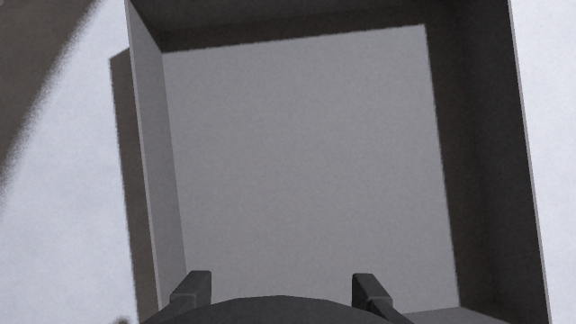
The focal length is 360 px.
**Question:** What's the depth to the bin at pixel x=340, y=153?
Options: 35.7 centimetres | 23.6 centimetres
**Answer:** 35.7 centimetres

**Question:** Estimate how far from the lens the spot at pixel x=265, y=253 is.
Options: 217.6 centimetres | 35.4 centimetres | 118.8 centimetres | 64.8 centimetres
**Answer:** 35.4 centimetres

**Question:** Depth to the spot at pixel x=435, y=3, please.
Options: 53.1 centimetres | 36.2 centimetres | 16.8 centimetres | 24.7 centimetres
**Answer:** 36.2 centimetres

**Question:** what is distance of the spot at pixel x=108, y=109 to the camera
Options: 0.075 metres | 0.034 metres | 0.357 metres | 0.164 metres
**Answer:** 0.357 metres

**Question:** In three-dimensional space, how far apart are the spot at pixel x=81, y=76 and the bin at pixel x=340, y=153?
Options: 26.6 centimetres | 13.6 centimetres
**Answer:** 26.6 centimetres

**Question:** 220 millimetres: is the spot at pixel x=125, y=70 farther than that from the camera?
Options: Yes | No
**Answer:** Yes

